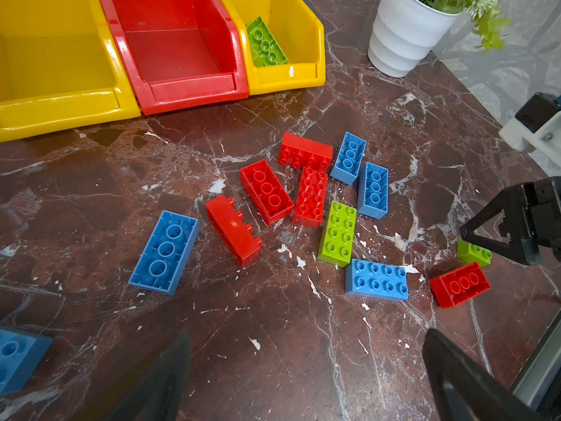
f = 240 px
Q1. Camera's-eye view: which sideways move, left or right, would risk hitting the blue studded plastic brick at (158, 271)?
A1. left

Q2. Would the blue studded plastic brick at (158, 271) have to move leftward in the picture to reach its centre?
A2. no

